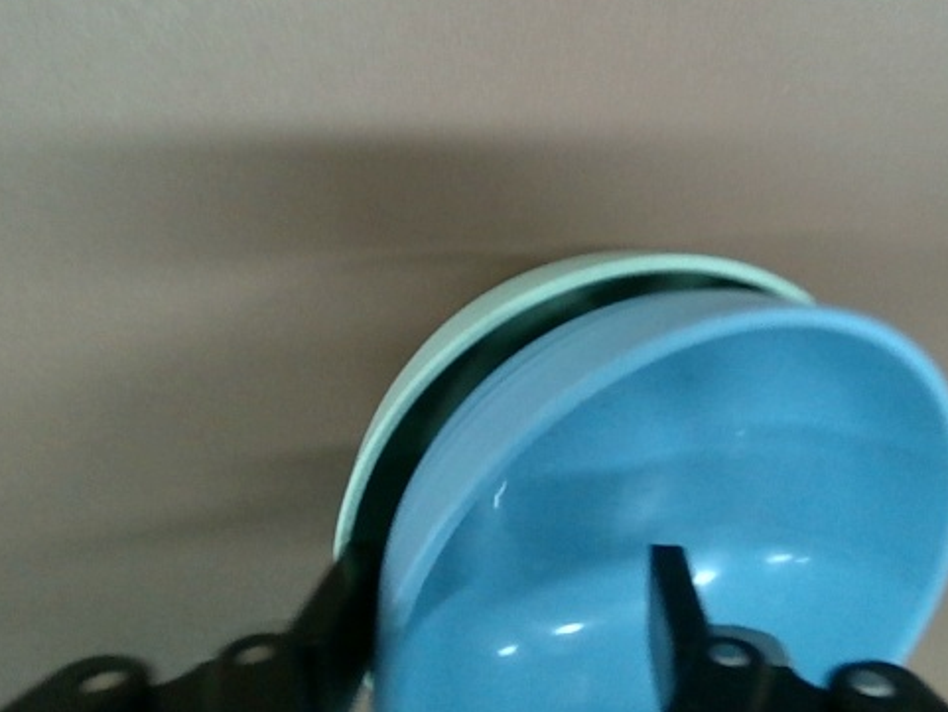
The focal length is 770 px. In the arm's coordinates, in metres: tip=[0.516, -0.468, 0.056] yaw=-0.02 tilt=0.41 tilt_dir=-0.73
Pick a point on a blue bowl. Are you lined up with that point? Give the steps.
Blue bowl: pixel (773, 434)
Going straight down, the gripper lands at: (482, 503)
Offset right in the picture ≈ 0.080 m
Offset up in the picture ≈ 0.007 m
Picture right, in the arm's axes = (cos(yaw), sin(yaw)) = (cos(-0.02), sin(-0.02)) = (1.000, -0.020)
Picture up, in the arm's axes = (-sin(yaw), cos(yaw)) = (0.020, 1.000)
Move = offset right × picture right + offset up × picture up = 0.080 × (1.000, -0.020) + 0.007 × (0.020, 1.000) = (0.080, 0.005) m
Target = tip + move = (0.516, -0.468) + (0.080, 0.005) = (0.596, -0.463) m
Distance to move = √(0.080² + 0.005²) = 0.080 m
Lined up (within 0.02 m)? 0.080 ≥ 0.02, so no
